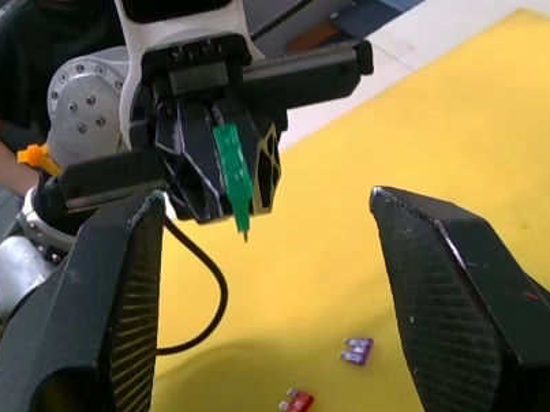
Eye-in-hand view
how far the surface at (x=25, y=77) from the surface at (x=206, y=208)
Roughly is fine.
About 35 inches.

Let me know the depth of the surface at (x=206, y=208). Roughly is fine.
6 inches from the camera.

Which object lies further away from the lens, the surface at (x=429, y=250) or the surface at (x=165, y=75)?
The surface at (x=165, y=75), it's more distant.

From this vantage point, how far off is the surface at (x=426, y=66)? Roughly is fine.
23 inches from the camera.

When you look at this photo, can you tell me which of the two, the surface at (x=107, y=318) or the surface at (x=116, y=164), is positioned farther away from the camera that took it?
The surface at (x=116, y=164).

What's the camera's distance to the surface at (x=25, y=77)? Roughly is fine.
Looks like 35 inches.

how far apart the surface at (x=426, y=66) and the surface at (x=116, y=164)
Roughly is fine.
The distance is about 19 inches.

